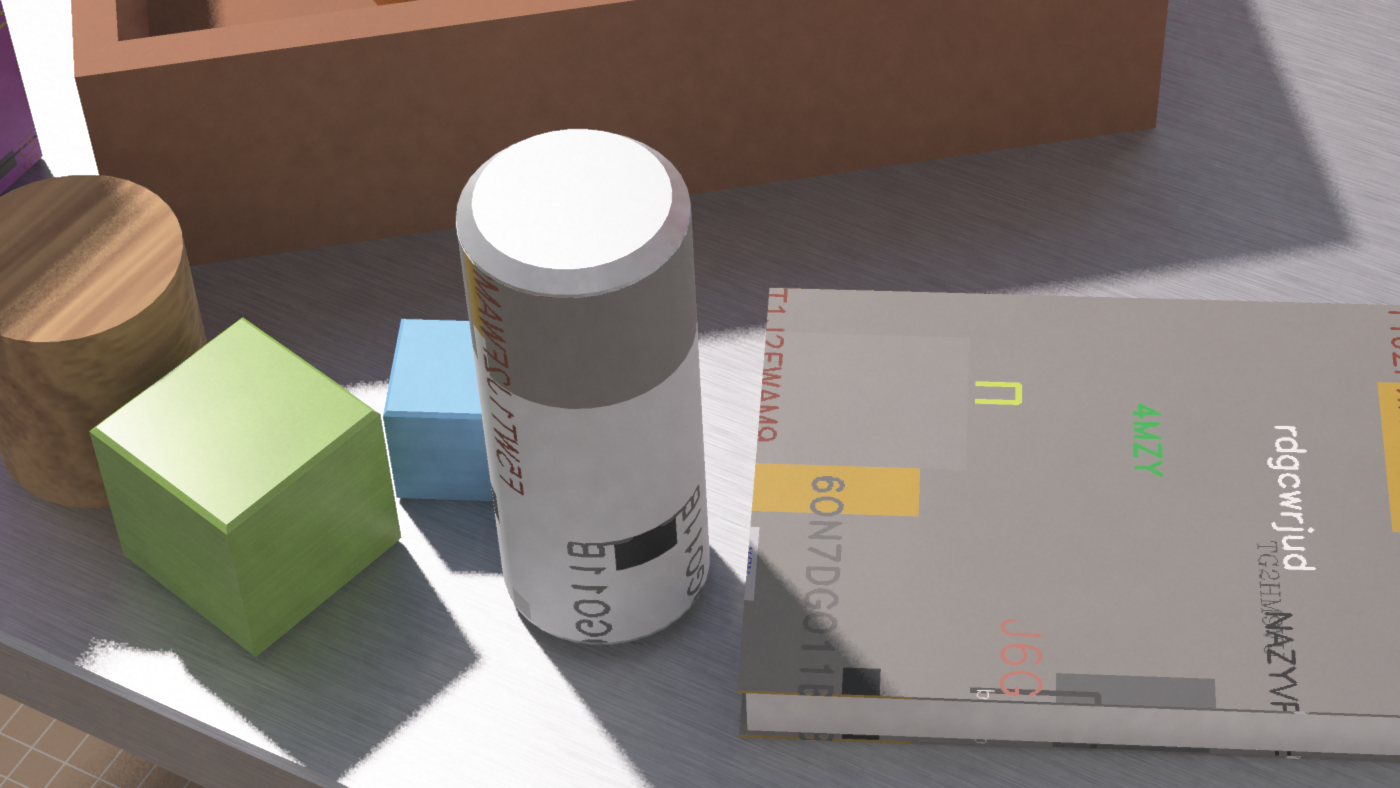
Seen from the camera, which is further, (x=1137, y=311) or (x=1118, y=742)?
(x=1137, y=311)

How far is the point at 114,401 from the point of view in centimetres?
77.9

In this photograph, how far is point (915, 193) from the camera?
2.871 feet

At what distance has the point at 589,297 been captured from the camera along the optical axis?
673mm

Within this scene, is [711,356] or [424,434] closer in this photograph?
[424,434]

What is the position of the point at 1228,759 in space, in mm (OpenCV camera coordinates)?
(128, 88, 740)

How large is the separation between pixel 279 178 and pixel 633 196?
0.628 feet

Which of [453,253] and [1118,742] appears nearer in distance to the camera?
[1118,742]

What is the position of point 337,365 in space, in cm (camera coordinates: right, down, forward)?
(-9.9, -0.8, 83.8)

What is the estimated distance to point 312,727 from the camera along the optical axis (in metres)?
0.756

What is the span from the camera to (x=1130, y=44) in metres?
0.864

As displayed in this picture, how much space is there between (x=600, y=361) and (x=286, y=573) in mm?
121

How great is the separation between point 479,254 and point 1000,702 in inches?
6.62

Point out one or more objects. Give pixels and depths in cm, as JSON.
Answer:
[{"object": "can", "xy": [589, 381], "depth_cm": 69.3}]

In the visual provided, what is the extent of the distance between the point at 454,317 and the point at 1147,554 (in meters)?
0.210

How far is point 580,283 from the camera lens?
2.204 ft

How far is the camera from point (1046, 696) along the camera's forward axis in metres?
0.731

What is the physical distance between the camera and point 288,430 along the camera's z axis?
2.473 feet
